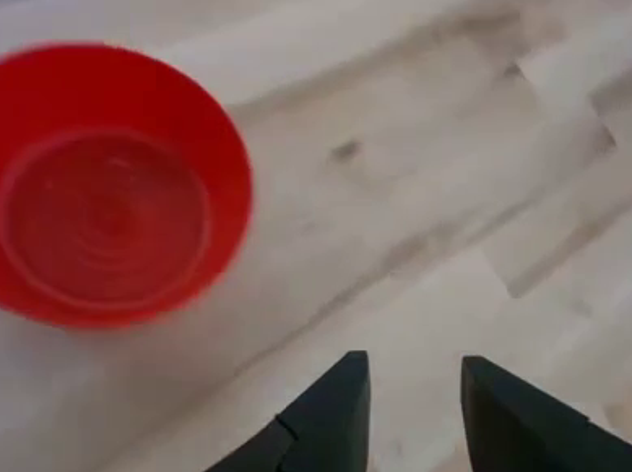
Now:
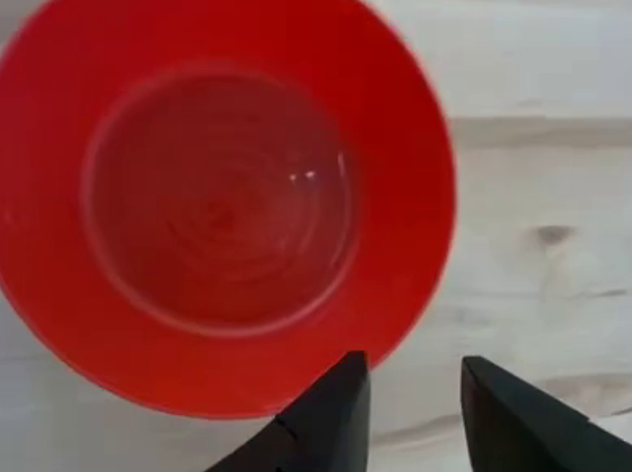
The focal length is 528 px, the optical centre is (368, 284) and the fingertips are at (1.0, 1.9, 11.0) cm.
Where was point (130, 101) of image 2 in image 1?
[16, 174]
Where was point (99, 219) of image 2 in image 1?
[21, 255]
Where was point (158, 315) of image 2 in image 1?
[94, 307]
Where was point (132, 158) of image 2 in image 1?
[29, 211]
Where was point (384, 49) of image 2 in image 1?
[170, 83]
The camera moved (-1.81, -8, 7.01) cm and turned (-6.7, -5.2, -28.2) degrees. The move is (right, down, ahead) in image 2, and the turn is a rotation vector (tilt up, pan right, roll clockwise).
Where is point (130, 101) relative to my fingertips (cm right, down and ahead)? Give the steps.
In image 1: (16, 174)
Lens distortion: small
Corrected for the turn = (16, 174) rotated by (6.7, 5.2, 28.2) degrees = (171, -27)
Parallax in y = -27 - 101 = -128 px
Pixels from centre = -27 - 284 = -311 px
Depth = (focal length * move down - pixels from centre * move ahead) / parallax = (528 * (-8) - (-311) * 7.01) / (-128) = (-4224 - (-2180.11)) / (-128) = -2043.89 / (-128) = 16.0 cm
Right of the camera = (x - centre x) * depth / focal length = (130 - 368) * 16.0 / 528 = -7.2 cm
Down from the camera = (y - centre y) * depth / focal length = (101 - 284) * 16.0 / 528 = -5.5 cm
Offset = (right, down, depth) - fingertips = (-7.2, -5.5, 16.0) - (1.0, 1.9, 11.0) = (-8.2, -7.4, 5.0) cm
Between the fingers? no
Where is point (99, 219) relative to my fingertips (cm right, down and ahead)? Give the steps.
In image 1: (21, 255)
Lens distortion: small
Corrected for the turn = (21, 255) rotated by (6.7, 5.2, 28.2) degrees = (142, 51)
Parallax in y = 51 - 219 = -168 px
Pixels from centre = 51 - 284 = -233 px
Depth = (focal length * move down - pixels from centre * move ahead) / parallax = (528 * (-8) - (-233) * 7.01) / (-168) = (-4224 - (-1633.33)) / (-168) = -2590.67 / (-168) = 15.4 cm
Right of the camera = (x - centre x) * depth / focal length = (99 - 368) * 15.4 / 528 = -7.8 cm
Down from the camera = (y - centre y) * depth / focal length = (219 - 284) * 15.4 / 528 = -1.9 cm
Offset = (right, down, depth) - fingertips = (-7.8, -1.9, 15.4) - (1.0, 1.9, 11.0) = (-8.8, -3.8, 4.4) cm
Between the fingers? no
